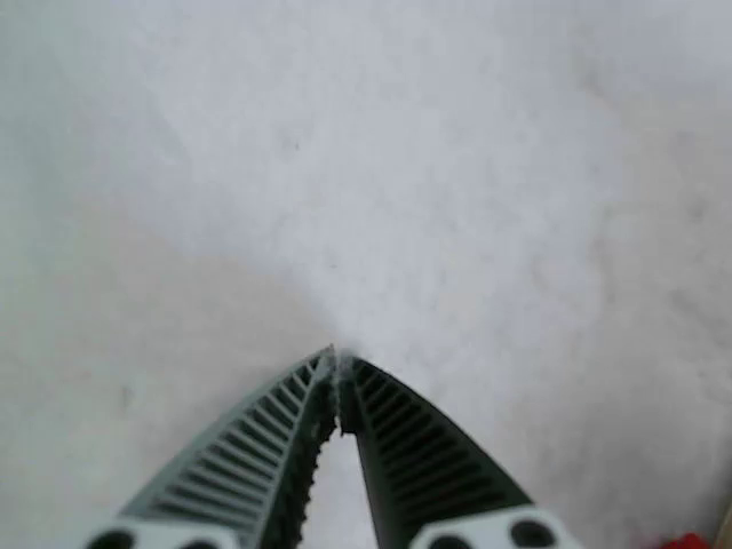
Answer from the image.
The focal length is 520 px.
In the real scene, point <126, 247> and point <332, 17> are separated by 3.1 inches, point to point.
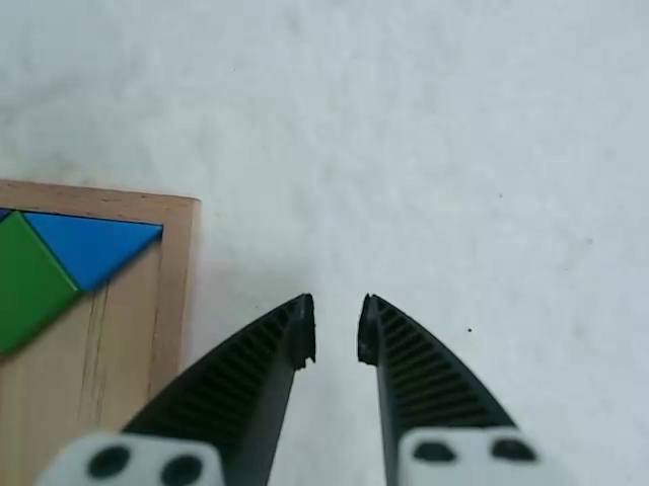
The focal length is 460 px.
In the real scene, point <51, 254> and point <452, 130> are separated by 5.5 inches, point to point.
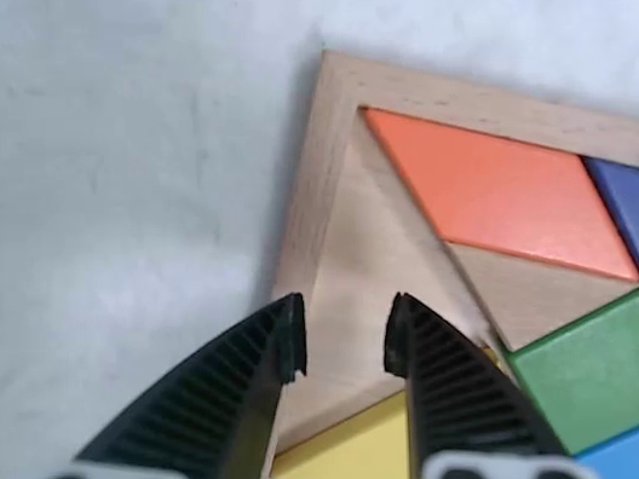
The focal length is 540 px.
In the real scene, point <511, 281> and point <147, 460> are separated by 3.4 inches, point to point.
